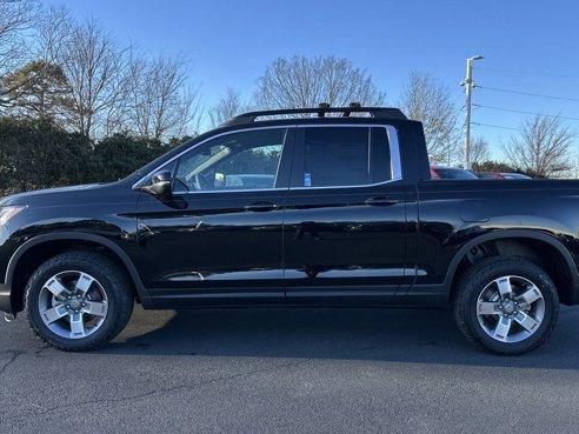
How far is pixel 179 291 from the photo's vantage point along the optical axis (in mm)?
4584

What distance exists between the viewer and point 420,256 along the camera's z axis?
446 cm

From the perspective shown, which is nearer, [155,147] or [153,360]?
[153,360]

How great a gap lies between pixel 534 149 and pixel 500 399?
42381 millimetres

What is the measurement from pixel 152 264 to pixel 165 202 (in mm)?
529

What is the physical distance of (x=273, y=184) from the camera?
4552 mm

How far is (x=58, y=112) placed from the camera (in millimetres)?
23672

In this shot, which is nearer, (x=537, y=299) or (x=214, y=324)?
(x=537, y=299)

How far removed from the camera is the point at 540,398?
3655 millimetres

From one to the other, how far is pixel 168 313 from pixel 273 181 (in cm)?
224

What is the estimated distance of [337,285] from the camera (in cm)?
450

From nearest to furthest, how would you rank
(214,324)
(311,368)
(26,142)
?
(311,368) < (214,324) < (26,142)

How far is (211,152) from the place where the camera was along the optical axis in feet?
15.3

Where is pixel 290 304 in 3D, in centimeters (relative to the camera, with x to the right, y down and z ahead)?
(1, 75, 458)

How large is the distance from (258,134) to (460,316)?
2335 mm

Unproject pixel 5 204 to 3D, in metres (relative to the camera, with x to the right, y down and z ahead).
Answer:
(-2.45, -0.11, 4.74)

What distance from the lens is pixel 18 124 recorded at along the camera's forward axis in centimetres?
2246

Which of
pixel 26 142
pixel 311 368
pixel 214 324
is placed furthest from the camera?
pixel 26 142

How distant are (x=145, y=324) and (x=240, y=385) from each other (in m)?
1.91

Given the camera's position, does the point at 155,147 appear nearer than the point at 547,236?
No

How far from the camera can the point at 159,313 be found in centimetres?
590

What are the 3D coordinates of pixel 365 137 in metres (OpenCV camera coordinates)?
(0.66, -0.69, 4.62)

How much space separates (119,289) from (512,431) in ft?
10.5
